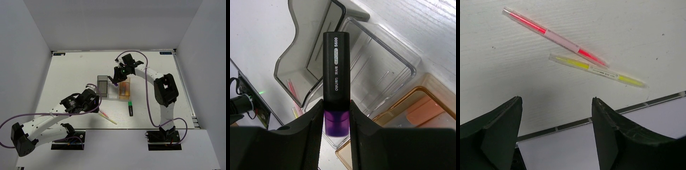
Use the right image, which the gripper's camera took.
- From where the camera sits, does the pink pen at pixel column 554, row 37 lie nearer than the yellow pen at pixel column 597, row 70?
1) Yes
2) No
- 1
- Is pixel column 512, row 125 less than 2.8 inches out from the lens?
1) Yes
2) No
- 2
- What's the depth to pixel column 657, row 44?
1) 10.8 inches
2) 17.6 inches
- 1
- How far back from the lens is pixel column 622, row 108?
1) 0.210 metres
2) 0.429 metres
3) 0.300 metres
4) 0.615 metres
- 3
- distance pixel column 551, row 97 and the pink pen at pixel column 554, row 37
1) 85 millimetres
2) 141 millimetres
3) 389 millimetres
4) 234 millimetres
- 1
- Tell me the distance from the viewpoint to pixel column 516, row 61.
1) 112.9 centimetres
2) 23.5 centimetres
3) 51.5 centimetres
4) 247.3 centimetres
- 2
